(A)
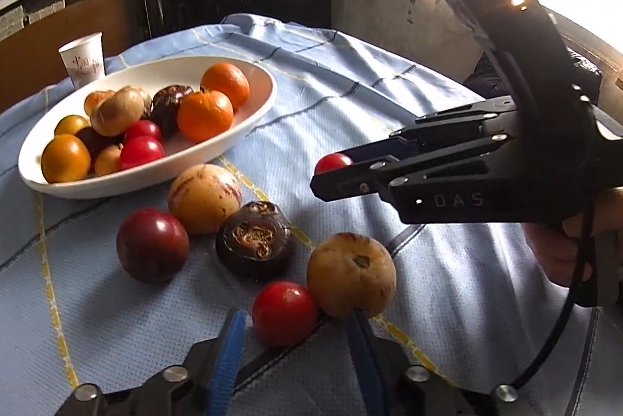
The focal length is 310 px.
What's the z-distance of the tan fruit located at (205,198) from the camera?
0.162 m
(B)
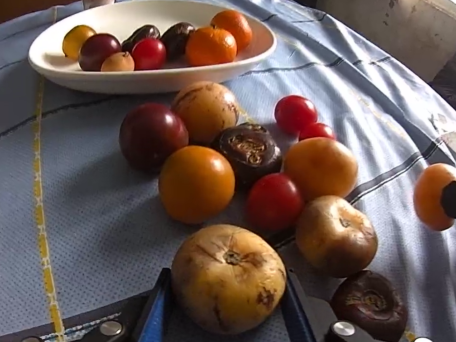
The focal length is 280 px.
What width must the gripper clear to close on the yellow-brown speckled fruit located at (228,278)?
0.044 m
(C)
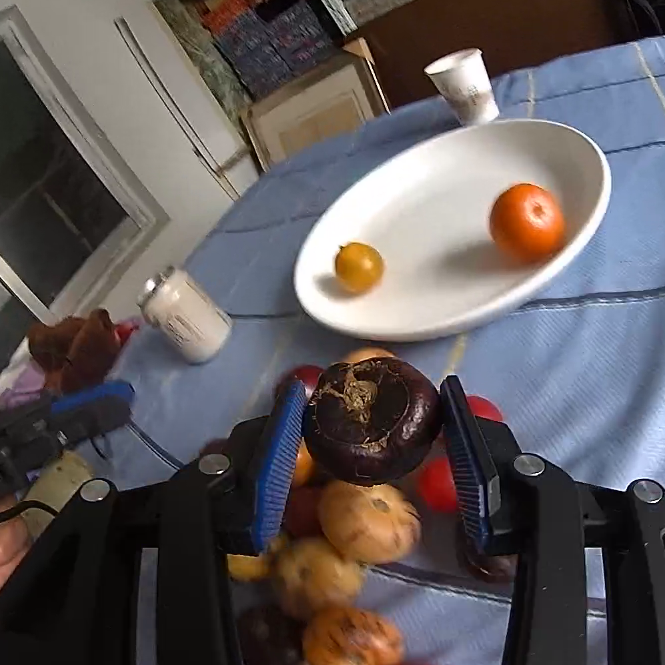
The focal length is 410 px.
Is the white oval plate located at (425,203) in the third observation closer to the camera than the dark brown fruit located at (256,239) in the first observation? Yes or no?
no
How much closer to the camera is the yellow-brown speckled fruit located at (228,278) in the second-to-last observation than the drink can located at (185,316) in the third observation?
0.261 m
